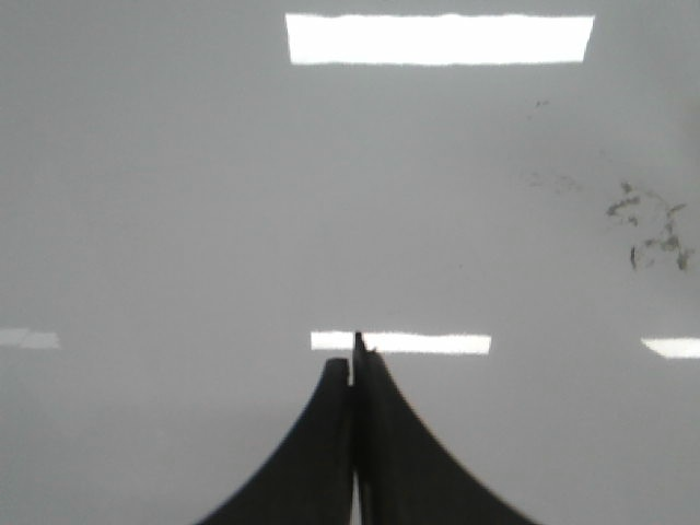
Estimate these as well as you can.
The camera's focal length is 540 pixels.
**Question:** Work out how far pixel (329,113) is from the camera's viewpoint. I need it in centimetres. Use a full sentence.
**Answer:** Pixel (329,113) has a depth from the camera of 37.7 centimetres.

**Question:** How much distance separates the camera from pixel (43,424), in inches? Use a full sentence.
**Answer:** The range from the camera to pixel (43,424) is 13.2 inches.

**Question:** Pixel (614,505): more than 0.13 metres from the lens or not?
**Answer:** Yes

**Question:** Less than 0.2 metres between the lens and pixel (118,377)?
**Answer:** No

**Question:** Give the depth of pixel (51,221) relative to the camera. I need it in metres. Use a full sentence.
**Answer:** Pixel (51,221) sits 0.363 metres from the camera.

